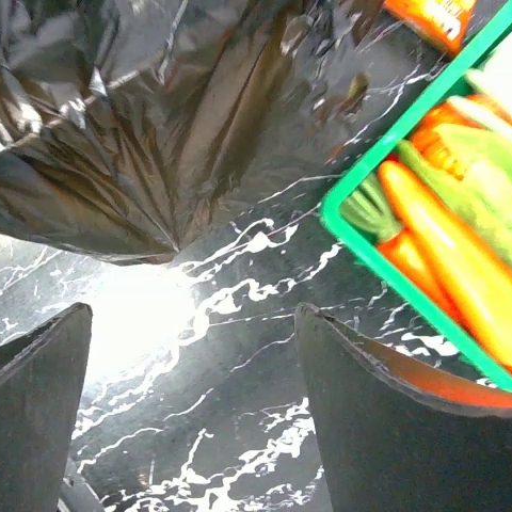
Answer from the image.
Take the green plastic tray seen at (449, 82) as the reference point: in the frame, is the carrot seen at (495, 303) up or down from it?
down
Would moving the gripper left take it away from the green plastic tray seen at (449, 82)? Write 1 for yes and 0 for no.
1
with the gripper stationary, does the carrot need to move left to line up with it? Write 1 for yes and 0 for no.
1
